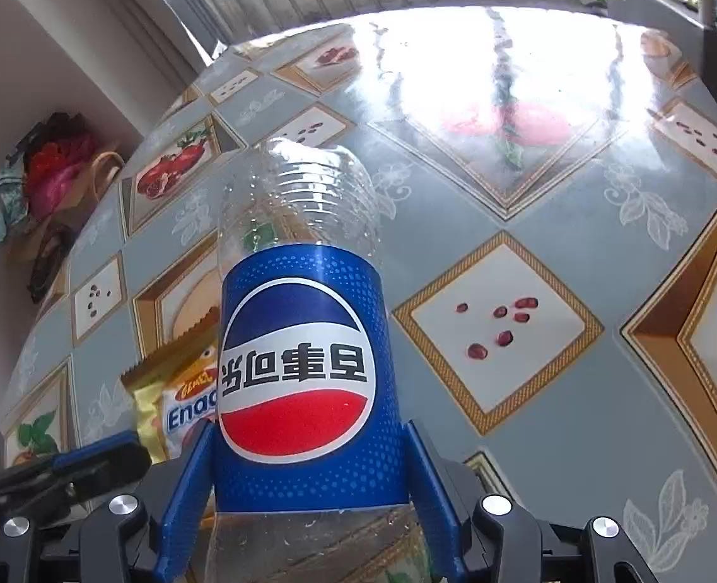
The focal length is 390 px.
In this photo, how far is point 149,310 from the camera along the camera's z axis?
214 mm

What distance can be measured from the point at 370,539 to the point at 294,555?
20 mm

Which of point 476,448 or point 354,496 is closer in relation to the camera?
point 354,496

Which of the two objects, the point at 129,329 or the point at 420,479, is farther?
the point at 129,329

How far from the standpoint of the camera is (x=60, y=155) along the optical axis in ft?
2.82

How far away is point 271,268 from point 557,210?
0.421ft

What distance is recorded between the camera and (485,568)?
2.34 inches

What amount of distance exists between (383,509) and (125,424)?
0.16m

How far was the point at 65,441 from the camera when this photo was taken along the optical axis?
0.591 ft

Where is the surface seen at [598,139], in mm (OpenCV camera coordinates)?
(132, -86, 172)

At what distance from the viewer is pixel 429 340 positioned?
0.481ft

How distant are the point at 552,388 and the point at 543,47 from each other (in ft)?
0.87

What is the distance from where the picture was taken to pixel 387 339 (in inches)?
4.68

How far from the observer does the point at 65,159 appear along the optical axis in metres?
0.87

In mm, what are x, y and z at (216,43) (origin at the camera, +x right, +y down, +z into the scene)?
(-535, -1040, 1283)

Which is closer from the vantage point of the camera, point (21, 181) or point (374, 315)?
point (374, 315)

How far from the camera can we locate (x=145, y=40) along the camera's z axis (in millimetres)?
914
